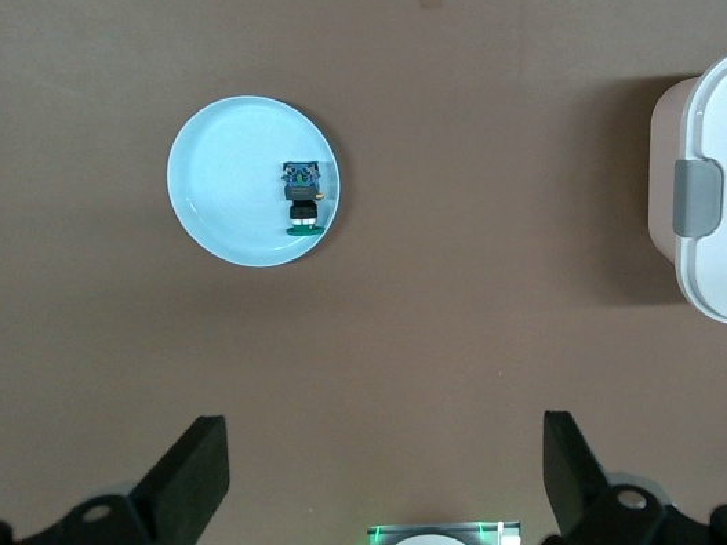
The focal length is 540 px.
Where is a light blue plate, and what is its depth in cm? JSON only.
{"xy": [229, 155], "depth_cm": 58.0}
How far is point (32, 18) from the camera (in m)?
0.552
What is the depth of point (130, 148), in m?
0.581
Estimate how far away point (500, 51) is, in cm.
55.8
